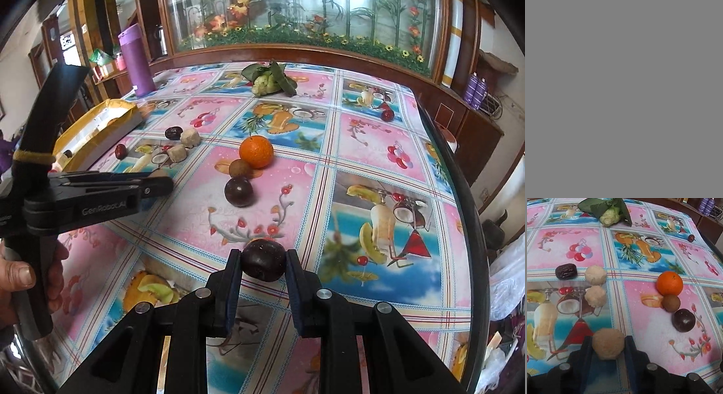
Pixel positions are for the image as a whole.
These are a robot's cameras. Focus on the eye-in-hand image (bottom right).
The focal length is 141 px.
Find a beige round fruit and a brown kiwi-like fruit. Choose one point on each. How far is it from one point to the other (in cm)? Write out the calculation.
Beige round fruit: pixel (608, 344), depth ≈ 11.2 cm
Brown kiwi-like fruit: pixel (671, 303), depth ≈ 15.0 cm
Offset across the image ≈ 8.0 cm
Depth offset = 15.0 − 11.2 = 3.8 cm
Straight-line distance = √(offset across the image² + depth offset²) = √(8.0² + 3.8²) = 8.9 cm
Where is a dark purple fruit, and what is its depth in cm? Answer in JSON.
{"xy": [684, 320], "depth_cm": 13.8}
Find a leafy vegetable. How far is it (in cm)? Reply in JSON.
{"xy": [610, 210], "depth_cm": 24.5}
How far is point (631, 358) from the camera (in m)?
0.09
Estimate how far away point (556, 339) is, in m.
0.13
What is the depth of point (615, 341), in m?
0.11
